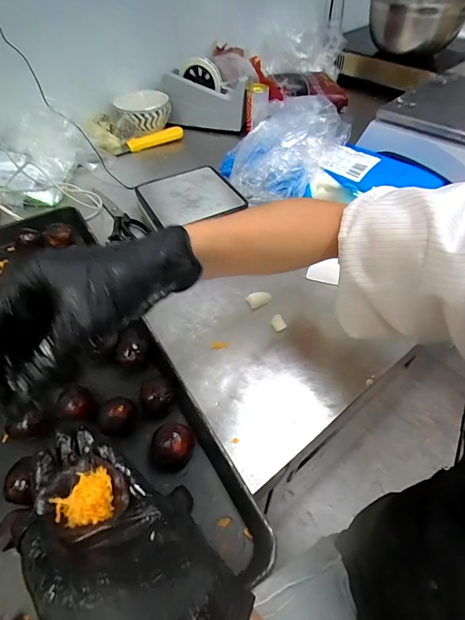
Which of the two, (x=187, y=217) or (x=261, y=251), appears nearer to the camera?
(x=261, y=251)

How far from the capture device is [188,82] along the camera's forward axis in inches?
30.08

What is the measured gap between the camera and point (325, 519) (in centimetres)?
97.7

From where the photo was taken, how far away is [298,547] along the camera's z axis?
93.8 centimetres

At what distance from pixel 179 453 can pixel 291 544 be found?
808 millimetres

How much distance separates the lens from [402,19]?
78.0cm

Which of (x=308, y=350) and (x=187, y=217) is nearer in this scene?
(x=308, y=350)

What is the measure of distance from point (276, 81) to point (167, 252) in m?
0.850

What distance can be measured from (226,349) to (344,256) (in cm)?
19.0

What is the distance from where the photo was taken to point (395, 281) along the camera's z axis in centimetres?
31.9

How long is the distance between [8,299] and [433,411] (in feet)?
4.366

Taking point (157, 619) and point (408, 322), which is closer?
point (157, 619)

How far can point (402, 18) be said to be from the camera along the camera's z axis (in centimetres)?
78.2

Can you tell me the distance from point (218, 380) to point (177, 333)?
87 mm

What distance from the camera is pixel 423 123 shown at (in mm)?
586

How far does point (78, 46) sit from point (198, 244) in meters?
1.207

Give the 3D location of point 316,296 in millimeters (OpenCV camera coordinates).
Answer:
(119, -20, 501)

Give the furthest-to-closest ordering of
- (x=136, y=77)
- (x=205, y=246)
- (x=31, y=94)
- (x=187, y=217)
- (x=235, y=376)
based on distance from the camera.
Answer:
(x=136, y=77), (x=31, y=94), (x=187, y=217), (x=235, y=376), (x=205, y=246)

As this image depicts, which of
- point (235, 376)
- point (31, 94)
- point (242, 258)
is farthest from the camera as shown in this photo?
point (31, 94)

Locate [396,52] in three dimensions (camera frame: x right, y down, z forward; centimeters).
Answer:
(39.5, -61.9, 85.1)

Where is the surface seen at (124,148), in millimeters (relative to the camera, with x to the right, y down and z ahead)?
(-239, -356, 780)

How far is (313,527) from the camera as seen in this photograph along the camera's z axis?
966mm

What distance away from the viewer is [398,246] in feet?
0.988
